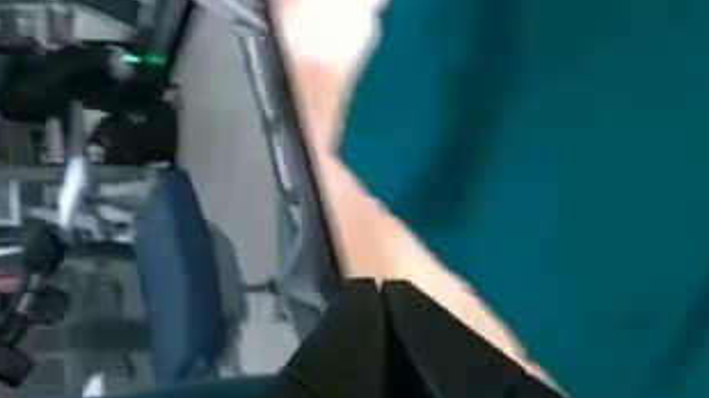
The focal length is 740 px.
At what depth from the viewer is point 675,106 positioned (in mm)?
223

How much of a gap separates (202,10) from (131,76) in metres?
0.134

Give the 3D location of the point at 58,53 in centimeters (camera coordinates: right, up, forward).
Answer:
(-28.3, 13.9, 69.2)

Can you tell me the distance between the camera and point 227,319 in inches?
67.40

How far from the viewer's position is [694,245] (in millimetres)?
219

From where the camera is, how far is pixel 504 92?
28.8 centimetres

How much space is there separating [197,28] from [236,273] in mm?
1297

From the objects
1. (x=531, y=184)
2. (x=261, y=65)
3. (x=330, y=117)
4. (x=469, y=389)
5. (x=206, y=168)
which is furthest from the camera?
(x=206, y=168)

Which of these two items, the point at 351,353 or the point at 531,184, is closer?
the point at 351,353

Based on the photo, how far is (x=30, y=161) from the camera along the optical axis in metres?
3.505

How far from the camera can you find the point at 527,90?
27.8 cm

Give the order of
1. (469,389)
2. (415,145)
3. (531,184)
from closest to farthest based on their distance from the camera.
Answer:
(469,389) → (531,184) → (415,145)

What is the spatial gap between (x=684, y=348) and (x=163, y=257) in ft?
5.756

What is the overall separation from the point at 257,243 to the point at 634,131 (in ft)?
7.739

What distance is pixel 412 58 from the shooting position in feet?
1.073

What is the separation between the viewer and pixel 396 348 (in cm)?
8.5

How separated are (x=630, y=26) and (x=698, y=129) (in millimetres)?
41

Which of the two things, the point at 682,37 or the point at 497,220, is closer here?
the point at 682,37

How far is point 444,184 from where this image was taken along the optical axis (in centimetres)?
31.2

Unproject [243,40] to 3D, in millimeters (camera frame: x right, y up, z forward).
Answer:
(-79, 112, 520)

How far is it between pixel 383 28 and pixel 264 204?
7.081 feet

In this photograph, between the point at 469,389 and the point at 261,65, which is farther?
the point at 261,65

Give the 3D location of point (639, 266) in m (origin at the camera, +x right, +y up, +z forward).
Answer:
(0.088, -0.021, 0.236)
